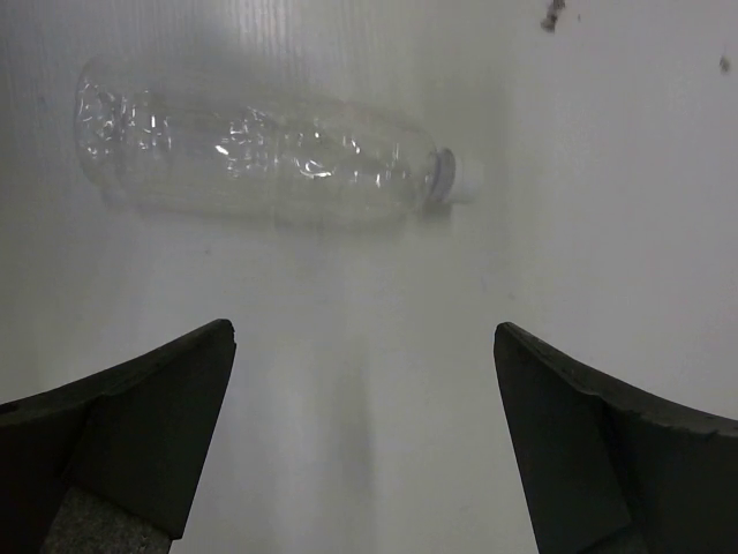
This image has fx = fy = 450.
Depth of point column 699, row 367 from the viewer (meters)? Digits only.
0.385

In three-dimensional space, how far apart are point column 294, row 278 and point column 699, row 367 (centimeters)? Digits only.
35.2

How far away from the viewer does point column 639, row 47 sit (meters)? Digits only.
0.343

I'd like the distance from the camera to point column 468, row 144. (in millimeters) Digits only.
310

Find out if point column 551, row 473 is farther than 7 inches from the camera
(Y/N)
N

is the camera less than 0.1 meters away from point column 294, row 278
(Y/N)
N

